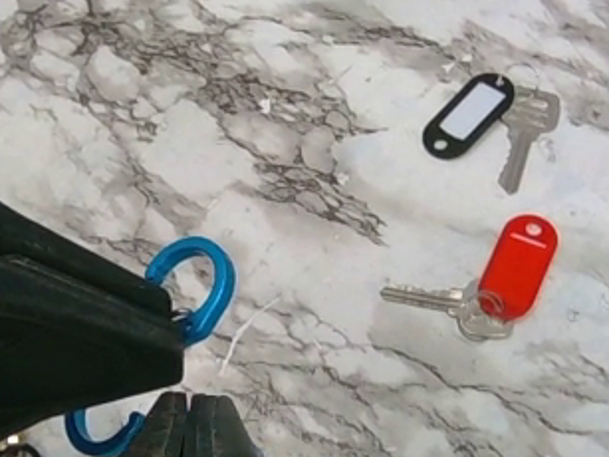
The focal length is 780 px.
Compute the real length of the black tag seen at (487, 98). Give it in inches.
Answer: Judging from the image, the black tag seen at (487, 98) is about 2 in long.
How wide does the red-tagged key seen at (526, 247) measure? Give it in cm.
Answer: The width of the red-tagged key seen at (526, 247) is 2 cm.
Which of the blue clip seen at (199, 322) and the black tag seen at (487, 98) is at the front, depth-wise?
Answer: Between the blue clip seen at (199, 322) and the black tag seen at (487, 98), the lens is nearest to the blue clip.
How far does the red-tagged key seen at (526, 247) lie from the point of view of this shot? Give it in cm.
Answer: The distance from the camera to the red-tagged key seen at (526, 247) is 32 cm.
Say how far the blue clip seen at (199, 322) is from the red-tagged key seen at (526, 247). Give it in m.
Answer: Between the blue clip seen at (199, 322) and the red-tagged key seen at (526, 247), the distance is 0.20 m.
